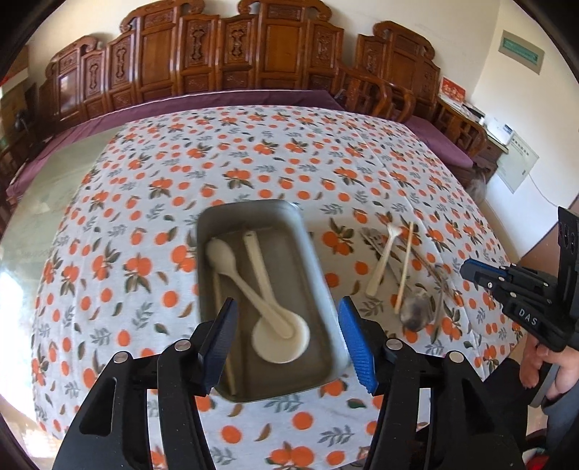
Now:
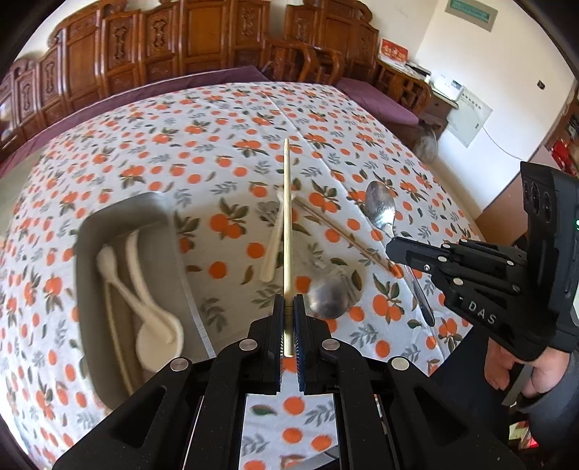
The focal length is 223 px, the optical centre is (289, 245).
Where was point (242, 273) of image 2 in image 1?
[351, 286]
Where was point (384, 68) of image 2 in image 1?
[444, 108]
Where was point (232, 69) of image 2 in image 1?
[306, 91]
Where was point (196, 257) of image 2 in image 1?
hidden
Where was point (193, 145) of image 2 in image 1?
[297, 163]
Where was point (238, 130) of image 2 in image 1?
[335, 157]
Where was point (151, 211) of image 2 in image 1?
[272, 217]
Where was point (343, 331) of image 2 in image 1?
[421, 343]
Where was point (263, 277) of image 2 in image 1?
[368, 292]
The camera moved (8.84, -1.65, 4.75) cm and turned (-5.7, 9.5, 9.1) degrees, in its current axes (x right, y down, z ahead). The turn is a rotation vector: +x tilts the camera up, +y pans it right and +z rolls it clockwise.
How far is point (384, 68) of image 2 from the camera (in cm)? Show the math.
In image 1: (444, 108)
Lens distortion: too large to triangulate
Depth by eye ≈ 104.6 cm
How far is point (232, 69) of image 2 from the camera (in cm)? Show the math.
In image 1: (306, 91)
Lens distortion: too large to triangulate
Depth by eye ≈ 86.8 cm
